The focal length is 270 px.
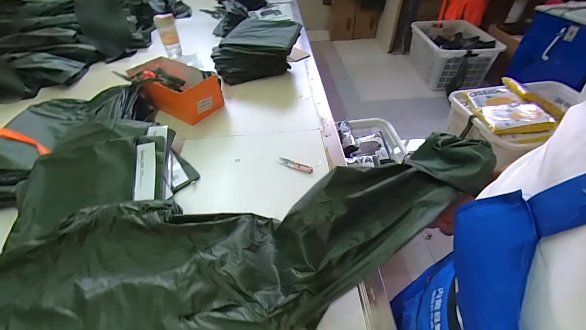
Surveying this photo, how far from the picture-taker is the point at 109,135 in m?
0.72

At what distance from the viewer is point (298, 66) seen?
1.23 meters

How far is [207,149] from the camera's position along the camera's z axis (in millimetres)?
794

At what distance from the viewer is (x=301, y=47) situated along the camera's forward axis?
1324mm

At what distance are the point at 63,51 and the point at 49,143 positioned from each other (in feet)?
2.27

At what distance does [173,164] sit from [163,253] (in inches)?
11.20

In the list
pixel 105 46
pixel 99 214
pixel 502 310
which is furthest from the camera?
pixel 105 46

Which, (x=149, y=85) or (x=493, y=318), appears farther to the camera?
(x=149, y=85)

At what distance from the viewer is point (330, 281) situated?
1.487 feet

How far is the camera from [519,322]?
16.9 cm

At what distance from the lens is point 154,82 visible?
33.34 inches

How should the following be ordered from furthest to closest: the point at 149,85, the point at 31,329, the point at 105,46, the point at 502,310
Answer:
the point at 105,46 > the point at 149,85 > the point at 31,329 > the point at 502,310

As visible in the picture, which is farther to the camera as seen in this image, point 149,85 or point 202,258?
point 149,85

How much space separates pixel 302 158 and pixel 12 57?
1.25 m

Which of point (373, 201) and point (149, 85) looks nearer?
point (373, 201)

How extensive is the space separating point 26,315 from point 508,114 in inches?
90.03

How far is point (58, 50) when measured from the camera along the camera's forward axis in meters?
1.20

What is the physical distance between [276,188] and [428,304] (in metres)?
0.41

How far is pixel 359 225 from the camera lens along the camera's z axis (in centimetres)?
46.9

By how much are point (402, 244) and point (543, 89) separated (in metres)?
2.52

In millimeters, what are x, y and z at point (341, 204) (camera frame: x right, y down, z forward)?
(84, 67, 463)

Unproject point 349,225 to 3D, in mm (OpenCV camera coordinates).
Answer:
(98, 105, 468)

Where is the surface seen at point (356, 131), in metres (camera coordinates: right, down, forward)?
(0.403, -0.214, 1.721)
